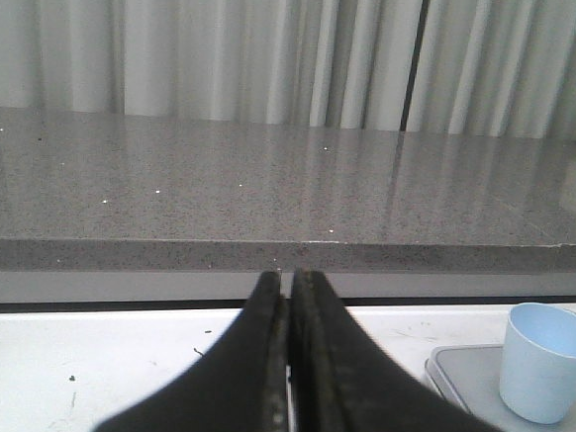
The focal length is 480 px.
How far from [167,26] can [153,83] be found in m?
0.131

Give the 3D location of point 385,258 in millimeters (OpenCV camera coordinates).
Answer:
(125, 54, 621)

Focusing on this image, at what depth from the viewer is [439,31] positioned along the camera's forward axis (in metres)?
1.165

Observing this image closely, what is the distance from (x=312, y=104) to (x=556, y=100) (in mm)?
661

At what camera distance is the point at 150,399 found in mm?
67

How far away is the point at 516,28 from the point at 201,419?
135.2 cm

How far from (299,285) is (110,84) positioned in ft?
3.803

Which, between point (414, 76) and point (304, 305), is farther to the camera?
point (414, 76)

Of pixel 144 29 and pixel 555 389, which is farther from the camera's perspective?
pixel 144 29

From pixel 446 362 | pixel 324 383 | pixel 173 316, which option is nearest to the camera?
pixel 324 383

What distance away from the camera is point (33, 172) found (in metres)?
0.740

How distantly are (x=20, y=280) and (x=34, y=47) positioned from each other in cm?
72.5

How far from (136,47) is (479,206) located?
0.801 meters

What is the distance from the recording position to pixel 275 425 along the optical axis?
6.7 cm

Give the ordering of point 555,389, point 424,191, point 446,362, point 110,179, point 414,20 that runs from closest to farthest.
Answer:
point 555,389, point 446,362, point 110,179, point 424,191, point 414,20

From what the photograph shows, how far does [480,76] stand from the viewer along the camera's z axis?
1233mm

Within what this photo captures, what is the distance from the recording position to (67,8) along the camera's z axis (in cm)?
104.3

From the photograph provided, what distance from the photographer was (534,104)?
4.251 feet

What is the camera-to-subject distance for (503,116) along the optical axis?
4.149 ft

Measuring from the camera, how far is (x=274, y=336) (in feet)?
0.302

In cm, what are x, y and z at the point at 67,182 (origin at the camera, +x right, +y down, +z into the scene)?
(-32.0, -4.9, 71.4)

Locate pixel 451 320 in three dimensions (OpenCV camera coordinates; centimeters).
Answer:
(21.2, 13.6, 63.6)

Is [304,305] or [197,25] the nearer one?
[304,305]
